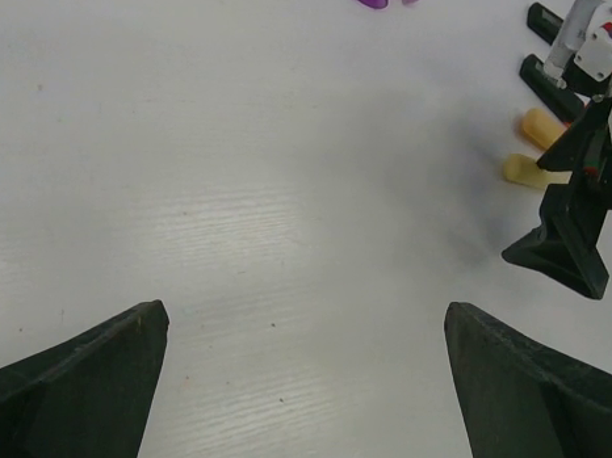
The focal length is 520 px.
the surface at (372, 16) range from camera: 0.378 m
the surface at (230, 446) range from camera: 0.281 m
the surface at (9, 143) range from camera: 0.251 m
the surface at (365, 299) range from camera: 0.339 m
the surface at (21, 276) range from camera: 0.245 m
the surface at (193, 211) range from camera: 0.291 m
